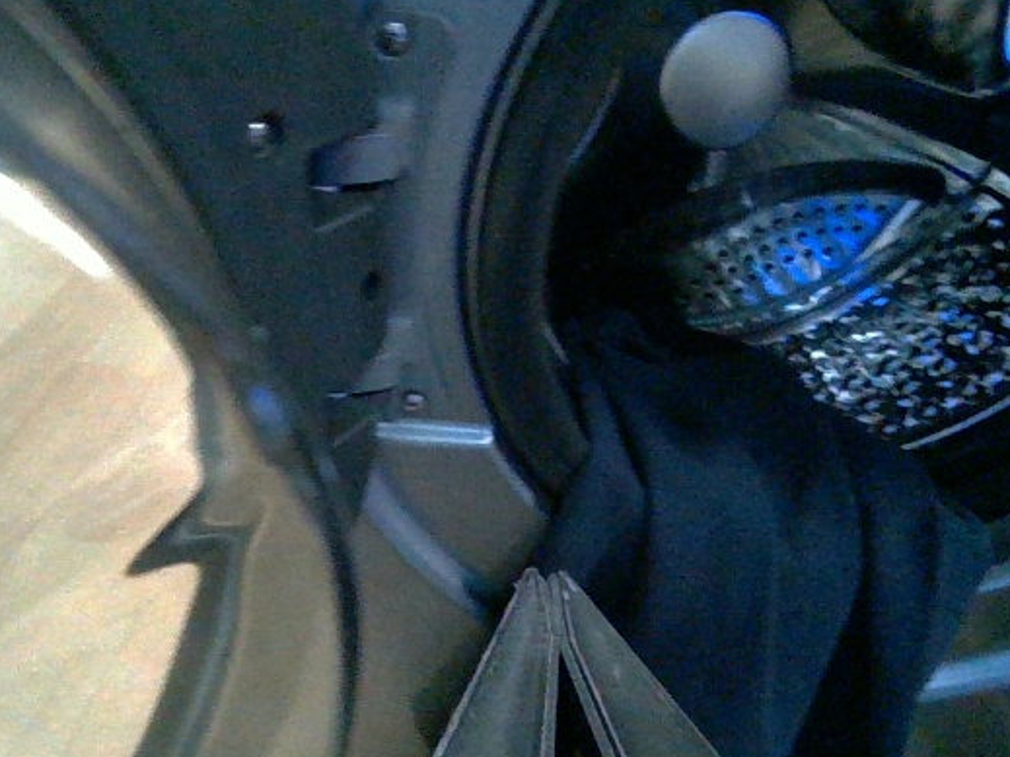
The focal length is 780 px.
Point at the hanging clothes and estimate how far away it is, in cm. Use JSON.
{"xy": [754, 563], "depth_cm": 39.2}
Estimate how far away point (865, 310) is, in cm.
76.1
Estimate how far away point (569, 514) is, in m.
0.386
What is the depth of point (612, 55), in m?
0.266
